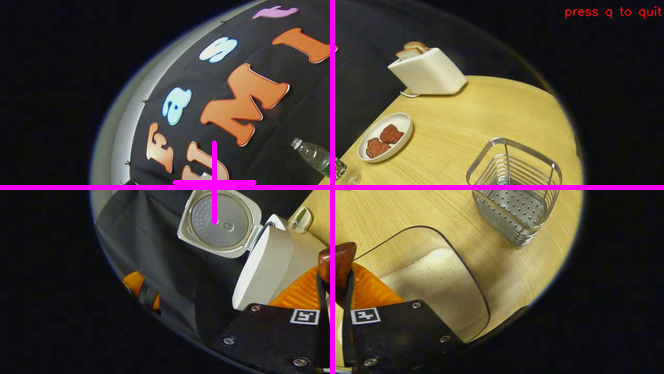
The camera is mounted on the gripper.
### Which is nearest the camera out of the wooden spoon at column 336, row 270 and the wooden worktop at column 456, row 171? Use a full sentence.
Looking at the wooden spoon at column 336, row 270 and the wooden worktop at column 456, row 171, what sits nearer the lens is the wooden spoon.

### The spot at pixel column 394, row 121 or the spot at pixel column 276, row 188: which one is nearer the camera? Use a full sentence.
Of the spot at pixel column 394, row 121 and the spot at pixel column 276, row 188, nearest the camera position is the spot at pixel column 394, row 121.

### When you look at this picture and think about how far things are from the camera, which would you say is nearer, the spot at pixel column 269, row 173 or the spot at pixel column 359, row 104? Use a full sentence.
The nearer to the camera, of the spot at pixel column 269, row 173 and the spot at pixel column 359, row 104, is the spot at pixel column 359, row 104.

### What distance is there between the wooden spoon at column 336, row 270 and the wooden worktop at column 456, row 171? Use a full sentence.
The straight-line distance between the wooden spoon at column 336, row 270 and the wooden worktop at column 456, row 171 is 27.6 centimetres.

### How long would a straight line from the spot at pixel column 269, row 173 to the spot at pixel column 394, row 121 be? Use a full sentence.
The distance separating the spot at pixel column 269, row 173 and the spot at pixel column 394, row 121 is roughly 58.8 centimetres.

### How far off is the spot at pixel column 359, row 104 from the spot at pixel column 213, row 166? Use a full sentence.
The direct distance between the spot at pixel column 213, row 166 and the spot at pixel column 359, row 104 works out to 75.8 centimetres.

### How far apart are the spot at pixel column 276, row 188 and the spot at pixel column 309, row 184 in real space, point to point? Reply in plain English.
Straight-line distance, the spot at pixel column 276, row 188 to the spot at pixel column 309, row 184: 16.9 centimetres.

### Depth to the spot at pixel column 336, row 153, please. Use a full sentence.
The depth at the spot at pixel column 336, row 153 is 73.8 centimetres.

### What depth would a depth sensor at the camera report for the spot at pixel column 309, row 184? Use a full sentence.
The z-distance from the camera to the spot at pixel column 309, row 184 is 79.8 centimetres.

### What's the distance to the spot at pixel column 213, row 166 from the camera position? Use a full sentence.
From the viewpoint of this photo, the spot at pixel column 213, row 166 is 65.1 centimetres away.

